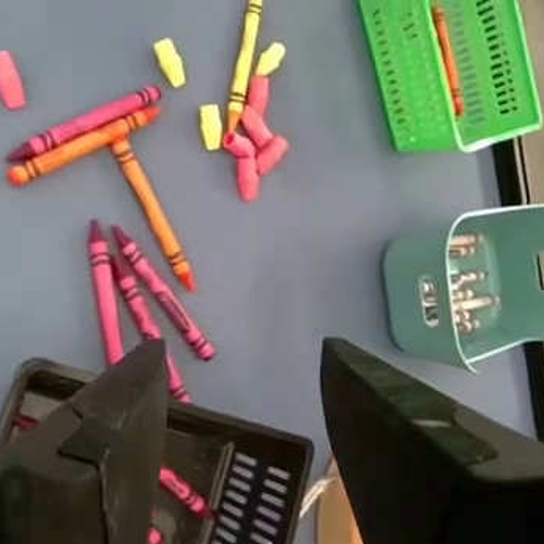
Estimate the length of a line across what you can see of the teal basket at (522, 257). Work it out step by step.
Real span: about 10.7 cm
Edges: (470, 213), (490, 355)
Apparent span = sqrt((490 - 470)^2 + (355 - 213)^2) = 143 px
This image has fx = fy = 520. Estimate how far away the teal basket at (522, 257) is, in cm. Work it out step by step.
Distance from the camera = focal length * real span / apparent span = 520 * 10.7 / 143 = 38.9 cm
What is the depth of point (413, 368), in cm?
38.2
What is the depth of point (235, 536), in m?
0.270
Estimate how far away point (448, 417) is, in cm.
7.0
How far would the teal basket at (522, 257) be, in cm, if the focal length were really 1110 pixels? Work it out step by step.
Distance from the camera = focal length * real span / apparent span = 1110 * 10.7 / 143 = 83.1 cm
